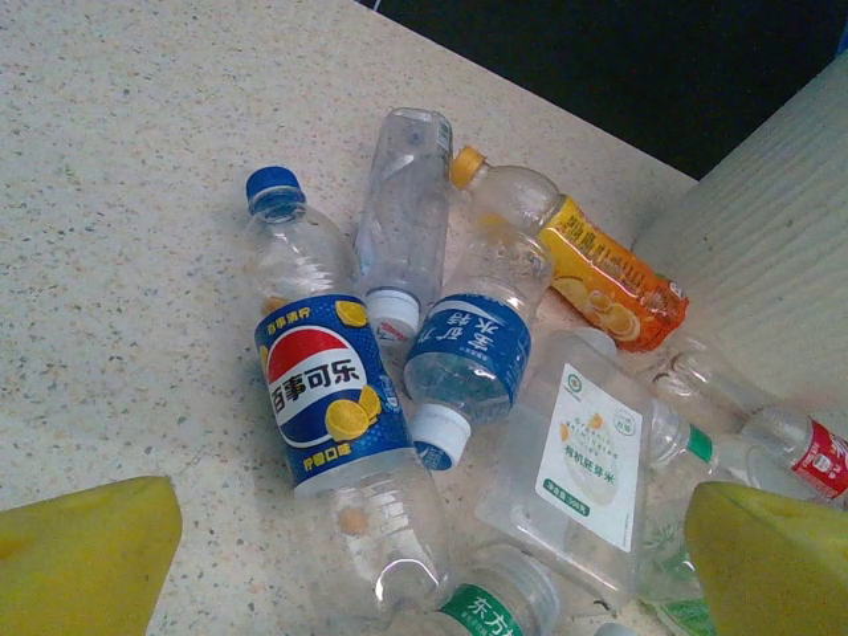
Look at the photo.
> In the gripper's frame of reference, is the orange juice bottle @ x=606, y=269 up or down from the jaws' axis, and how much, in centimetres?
6.5 centimetres down
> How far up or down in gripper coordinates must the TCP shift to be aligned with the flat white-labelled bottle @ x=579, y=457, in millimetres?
116 millimetres down
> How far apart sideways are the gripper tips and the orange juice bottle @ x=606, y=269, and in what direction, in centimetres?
12.4 centimetres to the right
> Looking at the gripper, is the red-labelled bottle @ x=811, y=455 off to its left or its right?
Right
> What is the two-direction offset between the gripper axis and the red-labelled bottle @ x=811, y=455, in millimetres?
274 millimetres to the right, 183 millimetres down
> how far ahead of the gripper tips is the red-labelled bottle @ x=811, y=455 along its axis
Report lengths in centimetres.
22.1 centimetres
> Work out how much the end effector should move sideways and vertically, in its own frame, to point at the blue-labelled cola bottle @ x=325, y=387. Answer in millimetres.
45 millimetres to the left, 53 millimetres down
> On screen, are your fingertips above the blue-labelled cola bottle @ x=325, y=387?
No
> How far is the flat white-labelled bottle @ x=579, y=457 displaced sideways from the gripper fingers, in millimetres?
78 millimetres to the right
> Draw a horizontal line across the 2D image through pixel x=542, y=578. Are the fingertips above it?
Yes
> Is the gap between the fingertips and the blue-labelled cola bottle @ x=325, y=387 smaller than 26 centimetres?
Yes
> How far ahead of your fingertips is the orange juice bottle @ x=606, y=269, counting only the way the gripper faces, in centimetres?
28.0 centimetres
